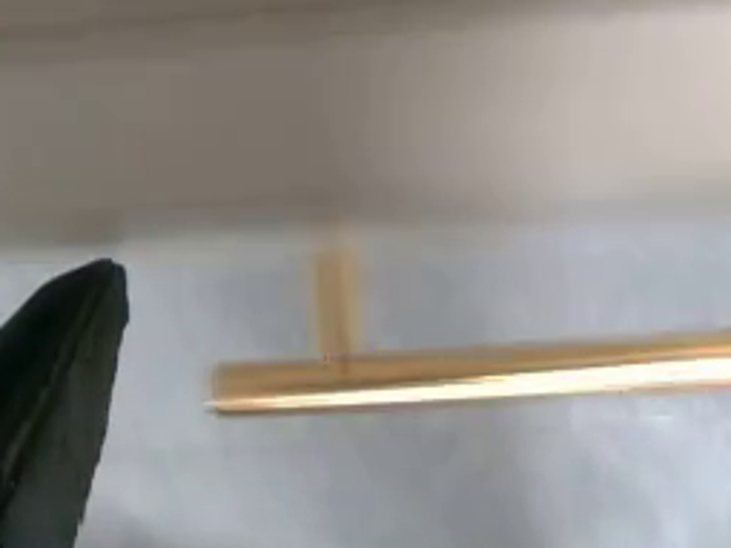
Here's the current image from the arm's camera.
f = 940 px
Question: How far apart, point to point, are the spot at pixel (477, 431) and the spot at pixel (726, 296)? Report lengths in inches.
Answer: about 4.1in

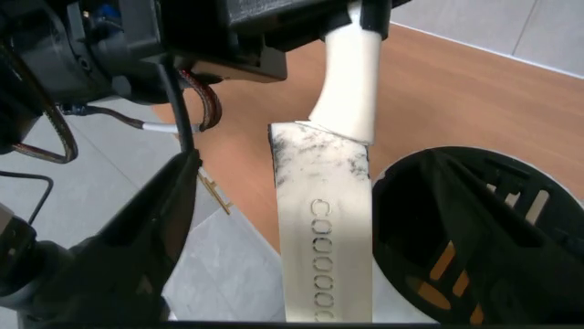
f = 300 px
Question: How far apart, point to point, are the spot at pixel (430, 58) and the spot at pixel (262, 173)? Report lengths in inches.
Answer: about 18.4in

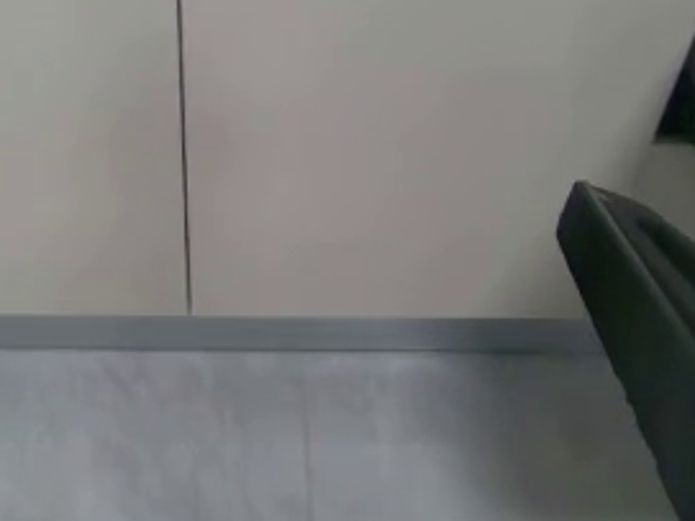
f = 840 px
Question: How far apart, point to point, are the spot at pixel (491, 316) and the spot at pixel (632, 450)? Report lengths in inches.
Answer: about 8.6in

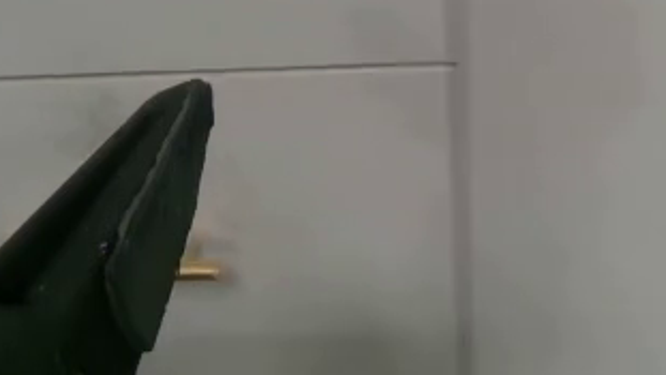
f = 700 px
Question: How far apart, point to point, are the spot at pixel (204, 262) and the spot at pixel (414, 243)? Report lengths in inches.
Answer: about 5.0in

